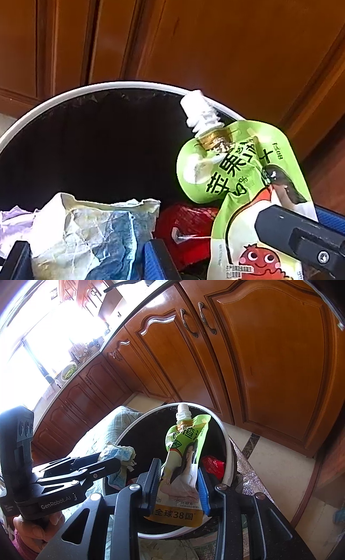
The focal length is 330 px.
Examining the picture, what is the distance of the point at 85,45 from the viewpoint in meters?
0.534

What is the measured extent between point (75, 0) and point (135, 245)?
45.5 centimetres

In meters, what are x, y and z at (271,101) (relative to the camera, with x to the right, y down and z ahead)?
(0.177, -0.067, 0.564)

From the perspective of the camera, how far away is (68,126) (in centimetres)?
20.4

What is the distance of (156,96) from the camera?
0.225m

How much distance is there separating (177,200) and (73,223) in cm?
18.4

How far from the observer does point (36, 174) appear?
19.4 cm

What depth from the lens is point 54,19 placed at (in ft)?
1.645

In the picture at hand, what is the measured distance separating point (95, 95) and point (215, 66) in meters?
0.361

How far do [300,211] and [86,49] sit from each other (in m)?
0.472

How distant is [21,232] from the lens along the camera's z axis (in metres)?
0.117

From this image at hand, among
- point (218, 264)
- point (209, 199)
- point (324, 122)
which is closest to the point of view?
point (218, 264)

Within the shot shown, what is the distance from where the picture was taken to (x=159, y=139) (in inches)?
9.85

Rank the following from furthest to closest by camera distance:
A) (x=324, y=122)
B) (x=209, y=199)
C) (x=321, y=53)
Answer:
(x=324, y=122) > (x=321, y=53) > (x=209, y=199)

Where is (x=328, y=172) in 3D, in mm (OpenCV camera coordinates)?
(344, 63, 661)

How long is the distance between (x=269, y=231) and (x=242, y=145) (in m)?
0.055

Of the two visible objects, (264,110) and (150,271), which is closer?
(150,271)

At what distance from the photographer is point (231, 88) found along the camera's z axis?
560 mm

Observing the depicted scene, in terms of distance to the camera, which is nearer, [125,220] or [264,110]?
[125,220]

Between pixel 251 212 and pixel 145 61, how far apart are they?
43.2 cm

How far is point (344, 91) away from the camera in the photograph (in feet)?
1.667

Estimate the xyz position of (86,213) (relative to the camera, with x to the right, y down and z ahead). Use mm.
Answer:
(-30, 26, 111)

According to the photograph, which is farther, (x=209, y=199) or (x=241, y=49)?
(x=241, y=49)
